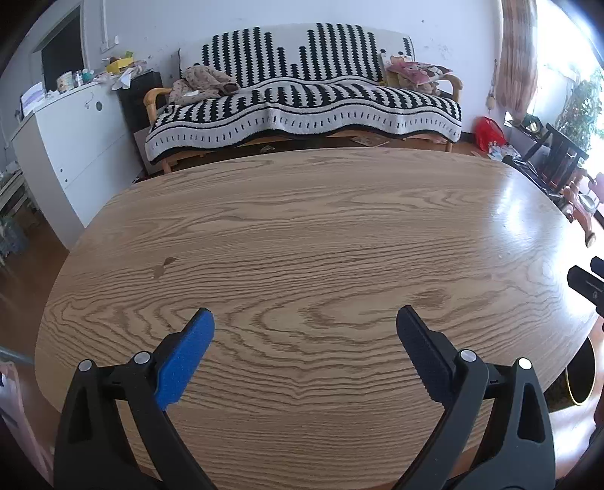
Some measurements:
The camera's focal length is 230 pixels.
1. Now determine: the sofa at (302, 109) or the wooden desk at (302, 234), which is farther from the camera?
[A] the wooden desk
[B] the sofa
B
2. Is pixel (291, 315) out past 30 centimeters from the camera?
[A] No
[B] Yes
A
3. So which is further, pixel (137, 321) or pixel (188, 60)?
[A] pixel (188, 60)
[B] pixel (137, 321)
A
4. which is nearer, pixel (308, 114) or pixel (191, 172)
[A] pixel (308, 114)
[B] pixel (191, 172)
B
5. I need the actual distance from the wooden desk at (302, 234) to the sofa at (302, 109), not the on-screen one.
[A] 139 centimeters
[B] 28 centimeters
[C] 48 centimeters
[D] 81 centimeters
D
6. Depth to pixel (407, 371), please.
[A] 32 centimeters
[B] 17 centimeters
B
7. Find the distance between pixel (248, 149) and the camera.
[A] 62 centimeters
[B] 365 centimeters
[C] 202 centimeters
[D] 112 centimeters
D
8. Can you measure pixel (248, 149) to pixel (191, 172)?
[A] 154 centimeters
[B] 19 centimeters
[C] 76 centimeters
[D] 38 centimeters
C
